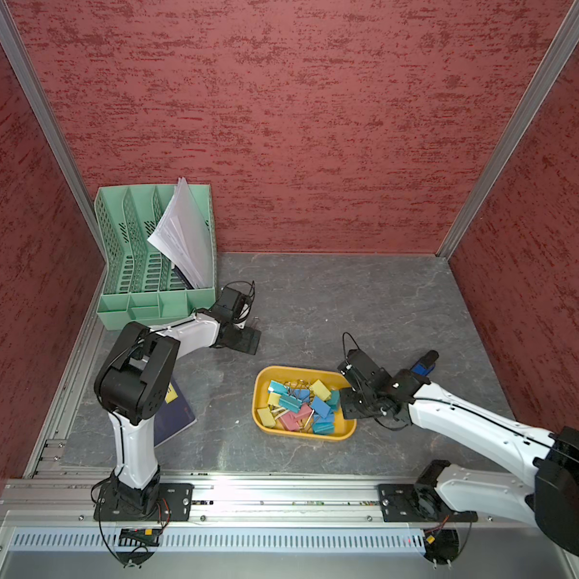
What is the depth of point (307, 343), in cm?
101.5
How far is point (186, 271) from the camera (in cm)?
98.4
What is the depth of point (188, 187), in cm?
104.8
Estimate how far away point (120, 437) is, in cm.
56.9
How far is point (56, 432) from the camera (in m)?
0.87
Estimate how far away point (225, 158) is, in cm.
98.0
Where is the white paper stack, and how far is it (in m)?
(184, 235), 0.961 m
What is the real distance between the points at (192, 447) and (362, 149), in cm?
89.1
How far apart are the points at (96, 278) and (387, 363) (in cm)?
97.9
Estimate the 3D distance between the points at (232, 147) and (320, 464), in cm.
83.4
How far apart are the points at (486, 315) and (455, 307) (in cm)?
8.5
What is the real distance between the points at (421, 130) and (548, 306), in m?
0.53
